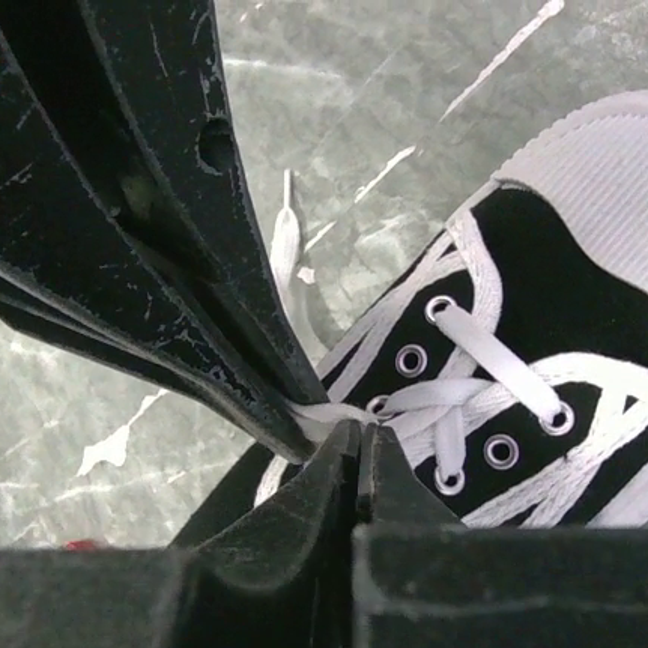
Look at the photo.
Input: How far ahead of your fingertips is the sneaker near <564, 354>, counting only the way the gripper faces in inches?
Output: 0.9 inches
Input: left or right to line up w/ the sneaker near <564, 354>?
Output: right
